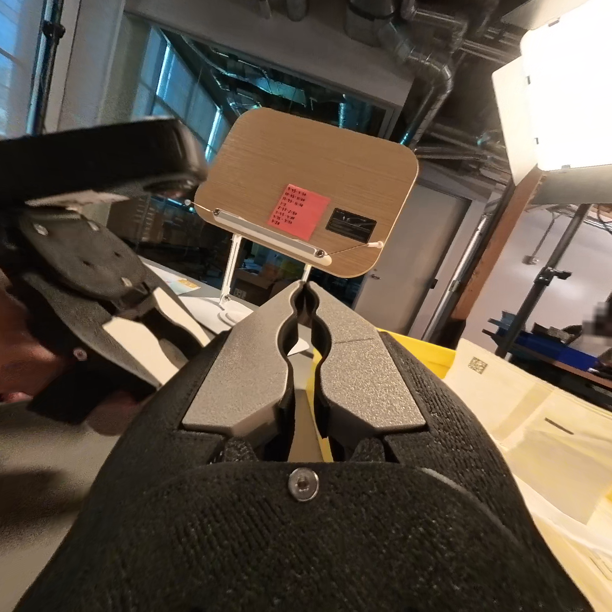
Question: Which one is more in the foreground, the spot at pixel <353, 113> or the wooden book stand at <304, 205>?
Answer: the wooden book stand at <304, 205>

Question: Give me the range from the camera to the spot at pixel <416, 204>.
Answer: 3.80 metres

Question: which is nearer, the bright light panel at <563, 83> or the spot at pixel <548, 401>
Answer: the spot at pixel <548, 401>

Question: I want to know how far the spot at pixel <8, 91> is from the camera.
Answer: 2.34 metres

